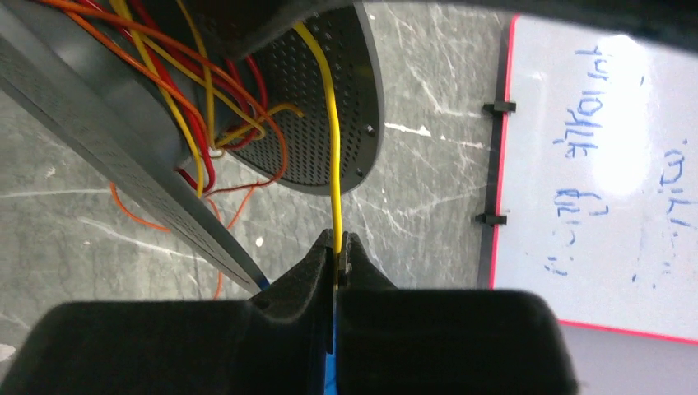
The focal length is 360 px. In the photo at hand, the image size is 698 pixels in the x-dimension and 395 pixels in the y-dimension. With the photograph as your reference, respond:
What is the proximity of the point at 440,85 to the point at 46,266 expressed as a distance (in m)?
0.398

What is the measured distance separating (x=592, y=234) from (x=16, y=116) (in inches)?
22.25

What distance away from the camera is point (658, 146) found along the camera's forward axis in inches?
17.17

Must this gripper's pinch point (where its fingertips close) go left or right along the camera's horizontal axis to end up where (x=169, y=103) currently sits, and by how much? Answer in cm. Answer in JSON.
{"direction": "left", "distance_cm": 5.6}

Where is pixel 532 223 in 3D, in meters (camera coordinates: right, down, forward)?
(0.237, 0.037, 0.477)

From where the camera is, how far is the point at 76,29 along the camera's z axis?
0.338 feet

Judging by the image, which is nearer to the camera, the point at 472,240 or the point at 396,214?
the point at 396,214

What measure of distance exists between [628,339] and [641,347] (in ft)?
0.053

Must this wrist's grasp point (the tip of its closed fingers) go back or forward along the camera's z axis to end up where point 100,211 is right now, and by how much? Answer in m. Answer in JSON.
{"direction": "forward", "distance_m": 0.072}

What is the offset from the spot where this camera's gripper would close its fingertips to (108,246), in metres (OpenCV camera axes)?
(-0.152, 0.014, 0.077)

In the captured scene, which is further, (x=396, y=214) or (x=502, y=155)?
(x=502, y=155)

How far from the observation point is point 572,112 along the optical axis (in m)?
0.463

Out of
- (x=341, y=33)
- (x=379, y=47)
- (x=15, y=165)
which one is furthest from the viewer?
(x=379, y=47)

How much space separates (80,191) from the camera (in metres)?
0.214

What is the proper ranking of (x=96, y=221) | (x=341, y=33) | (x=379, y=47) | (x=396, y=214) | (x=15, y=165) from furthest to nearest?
(x=396, y=214) → (x=379, y=47) → (x=96, y=221) → (x=15, y=165) → (x=341, y=33)

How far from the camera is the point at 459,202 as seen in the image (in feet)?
1.564

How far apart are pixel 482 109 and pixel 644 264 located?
28.1 cm

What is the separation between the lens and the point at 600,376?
52.3 cm

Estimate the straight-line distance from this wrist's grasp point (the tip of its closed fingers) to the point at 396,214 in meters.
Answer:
0.254

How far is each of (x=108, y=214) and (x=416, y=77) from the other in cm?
31.8

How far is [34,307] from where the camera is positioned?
0.673ft

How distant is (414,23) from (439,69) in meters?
0.064

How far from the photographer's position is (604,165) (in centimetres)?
45.3

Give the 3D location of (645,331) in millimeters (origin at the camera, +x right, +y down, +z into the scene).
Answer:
(362, 169, 441)

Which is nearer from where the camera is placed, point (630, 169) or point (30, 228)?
point (30, 228)

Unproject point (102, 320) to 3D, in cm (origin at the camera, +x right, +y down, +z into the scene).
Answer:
(-2.3, 1.1, 3.2)

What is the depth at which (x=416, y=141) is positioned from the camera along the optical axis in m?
0.408
